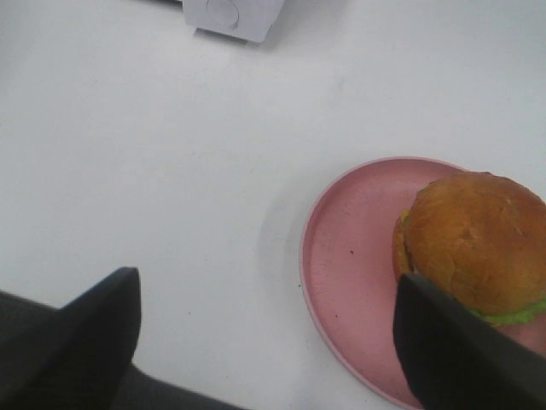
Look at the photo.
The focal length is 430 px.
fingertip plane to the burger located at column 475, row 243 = 13.0 centimetres
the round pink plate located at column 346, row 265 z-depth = 35.0 centimetres
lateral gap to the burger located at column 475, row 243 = right 12.6 centimetres
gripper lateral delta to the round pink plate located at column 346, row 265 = right 6.4 centimetres
